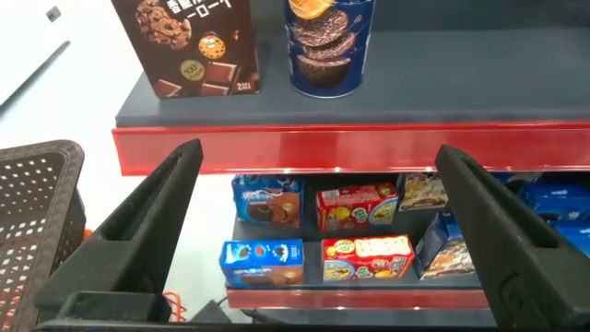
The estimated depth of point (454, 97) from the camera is 242 mm.
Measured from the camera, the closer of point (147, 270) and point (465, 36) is point (147, 270).
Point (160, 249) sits 89 mm from the camera.
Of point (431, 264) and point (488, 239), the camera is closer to point (488, 239).
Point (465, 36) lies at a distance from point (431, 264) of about 341 mm.
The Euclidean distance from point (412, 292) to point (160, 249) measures 519 mm.
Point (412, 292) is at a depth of 510 mm.
